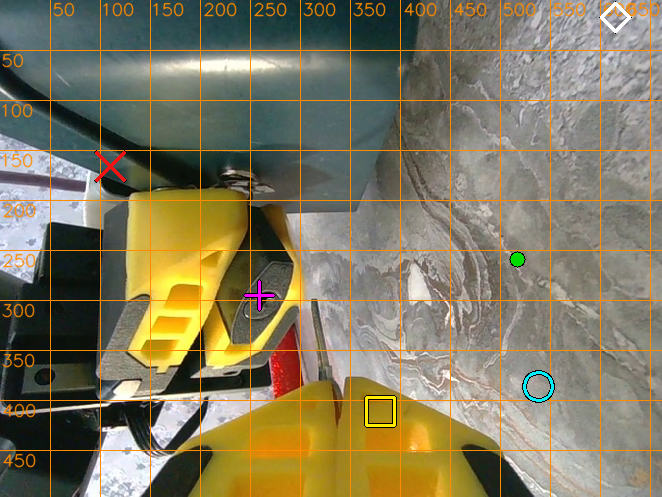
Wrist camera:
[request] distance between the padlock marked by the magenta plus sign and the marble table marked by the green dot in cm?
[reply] Straight line: 7.0 centimeters.
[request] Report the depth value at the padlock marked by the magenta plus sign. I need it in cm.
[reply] It's about 11.3 centimeters away.
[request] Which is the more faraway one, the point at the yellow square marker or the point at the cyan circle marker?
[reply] The point at the cyan circle marker sits farther back.
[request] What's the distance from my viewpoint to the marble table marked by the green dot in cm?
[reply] Maybe 10.5 centimeters.
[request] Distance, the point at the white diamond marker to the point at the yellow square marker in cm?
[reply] Close to 8.4 centimeters.
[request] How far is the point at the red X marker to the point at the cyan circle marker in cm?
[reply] It comes to 11.8 centimeters.
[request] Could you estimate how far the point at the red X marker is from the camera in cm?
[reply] Approximately 9.6 centimeters.
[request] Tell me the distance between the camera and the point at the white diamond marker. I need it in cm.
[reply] Around 7.3 centimeters.
